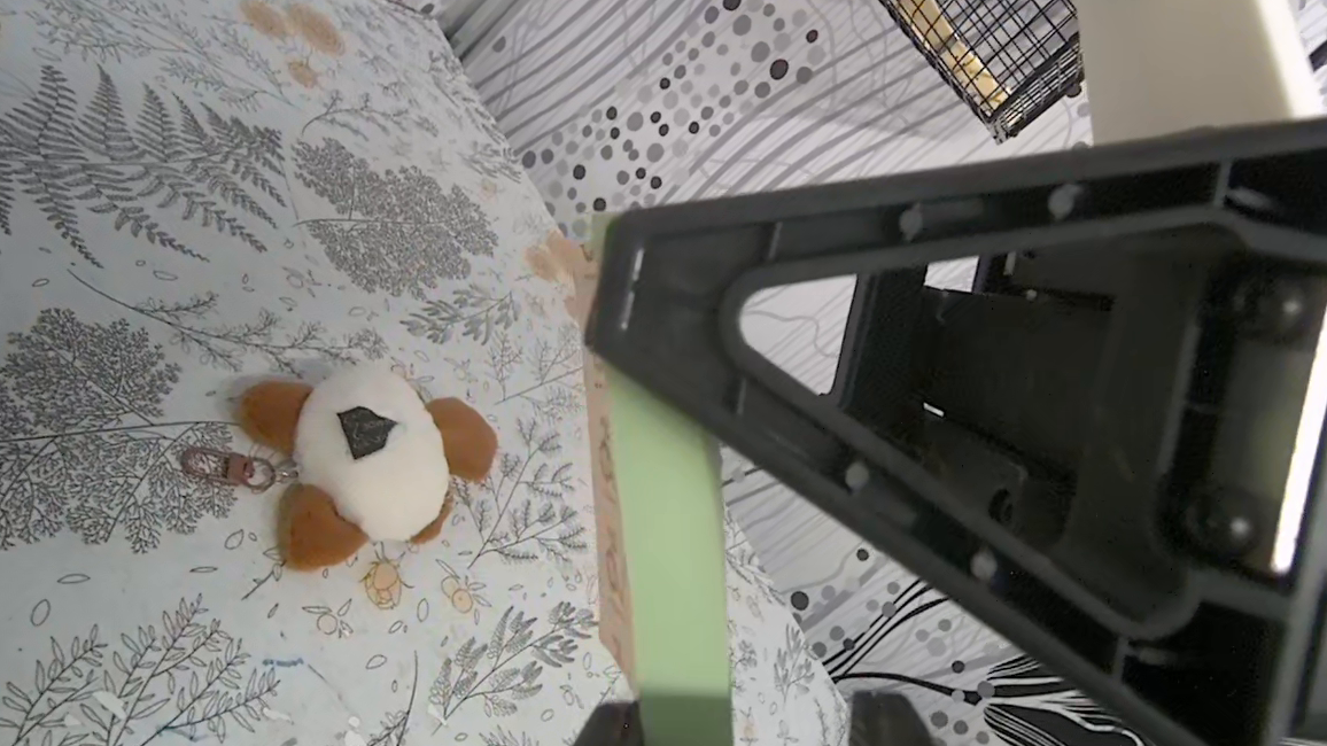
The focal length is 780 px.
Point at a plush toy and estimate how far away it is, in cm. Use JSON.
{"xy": [378, 445], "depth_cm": 31.2}
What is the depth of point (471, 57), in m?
0.720
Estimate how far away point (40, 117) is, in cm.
31.4
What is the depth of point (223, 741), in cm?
24.5
